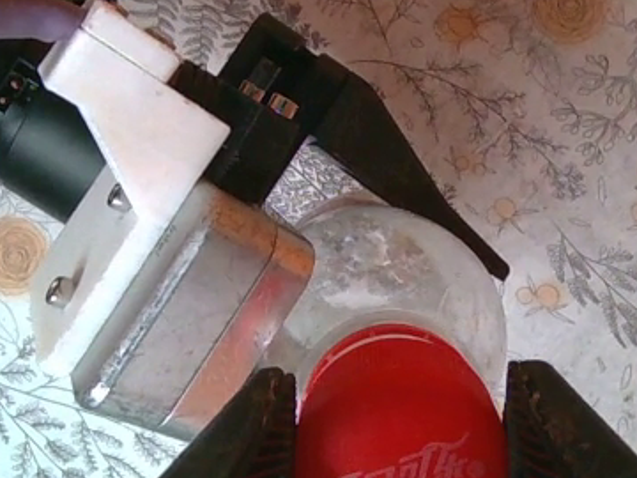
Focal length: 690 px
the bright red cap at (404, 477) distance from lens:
88 millimeters
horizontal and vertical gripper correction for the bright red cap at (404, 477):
right: 0 millimeters and down: 3 millimeters
